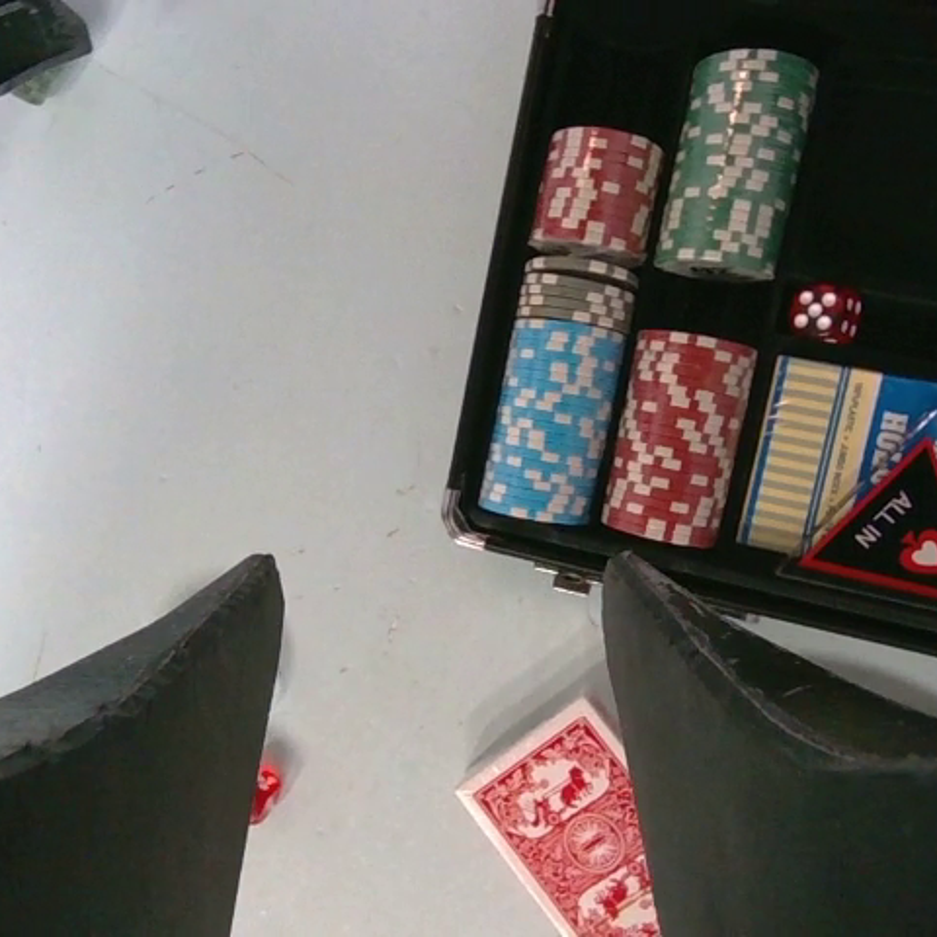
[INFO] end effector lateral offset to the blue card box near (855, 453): 5.4 in to the right
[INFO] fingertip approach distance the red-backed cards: 0.4 in
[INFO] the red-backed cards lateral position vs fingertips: 2.0 in to the right
